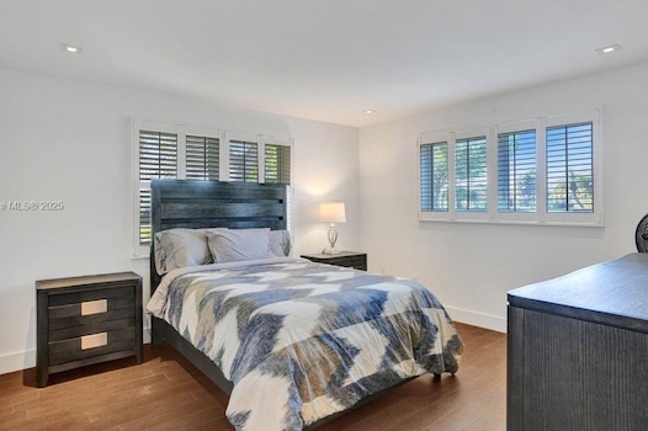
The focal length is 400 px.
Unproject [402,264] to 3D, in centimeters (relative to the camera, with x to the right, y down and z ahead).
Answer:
(97, 60, 506)

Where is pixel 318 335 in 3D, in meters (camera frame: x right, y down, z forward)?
(-0.03, 0.66, 2.22)

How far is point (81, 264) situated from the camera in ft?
11.2

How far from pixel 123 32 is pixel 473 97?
3326mm

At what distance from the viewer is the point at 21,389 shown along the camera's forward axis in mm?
2801

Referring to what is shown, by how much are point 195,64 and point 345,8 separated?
140cm

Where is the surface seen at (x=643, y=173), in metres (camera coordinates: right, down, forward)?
(2.54, -0.34, 3.31)

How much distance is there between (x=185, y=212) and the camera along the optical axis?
390cm

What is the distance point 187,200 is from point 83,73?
4.64 ft

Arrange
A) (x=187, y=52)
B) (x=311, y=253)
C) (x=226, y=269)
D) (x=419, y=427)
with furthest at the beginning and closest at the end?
(x=311, y=253), (x=226, y=269), (x=187, y=52), (x=419, y=427)

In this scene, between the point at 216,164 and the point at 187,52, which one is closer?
the point at 187,52

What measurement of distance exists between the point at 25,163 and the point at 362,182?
384 cm

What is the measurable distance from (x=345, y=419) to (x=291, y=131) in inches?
133

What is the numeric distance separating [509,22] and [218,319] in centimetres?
259

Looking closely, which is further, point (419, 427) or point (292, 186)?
point (292, 186)

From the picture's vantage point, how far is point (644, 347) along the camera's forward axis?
2.36 ft

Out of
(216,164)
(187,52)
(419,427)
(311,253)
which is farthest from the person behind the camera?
(311,253)

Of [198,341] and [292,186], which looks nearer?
[198,341]

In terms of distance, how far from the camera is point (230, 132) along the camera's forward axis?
14.1 feet

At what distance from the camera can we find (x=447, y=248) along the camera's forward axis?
4605 mm

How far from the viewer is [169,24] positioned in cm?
240

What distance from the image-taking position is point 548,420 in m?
0.81

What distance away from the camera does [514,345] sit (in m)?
0.87
